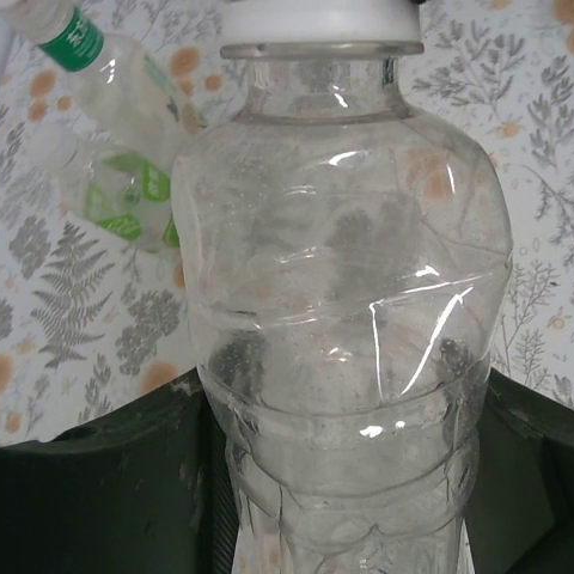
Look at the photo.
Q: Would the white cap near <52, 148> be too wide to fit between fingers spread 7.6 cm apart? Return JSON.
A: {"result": false}
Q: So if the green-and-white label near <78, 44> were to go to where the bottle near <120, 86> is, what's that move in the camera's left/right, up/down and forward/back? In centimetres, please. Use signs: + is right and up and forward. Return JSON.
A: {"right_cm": 1.4, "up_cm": -1.5, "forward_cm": 3.3}
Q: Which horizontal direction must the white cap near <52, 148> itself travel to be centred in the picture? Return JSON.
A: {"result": "right"}
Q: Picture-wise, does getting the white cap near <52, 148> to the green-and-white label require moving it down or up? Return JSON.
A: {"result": "up"}
